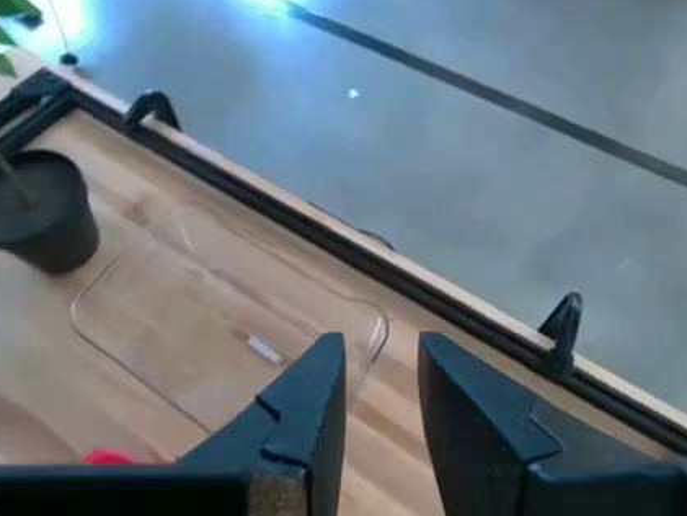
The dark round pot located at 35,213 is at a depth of 0.545 m.
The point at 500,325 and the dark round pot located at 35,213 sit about 0.502 m from each other.
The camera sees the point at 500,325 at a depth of 0.558 m.
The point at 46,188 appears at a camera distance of 0.560 m.
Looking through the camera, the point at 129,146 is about 0.704 m away.
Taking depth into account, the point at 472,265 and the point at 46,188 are 1.278 m apart.
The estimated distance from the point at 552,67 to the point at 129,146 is 1.880 m.
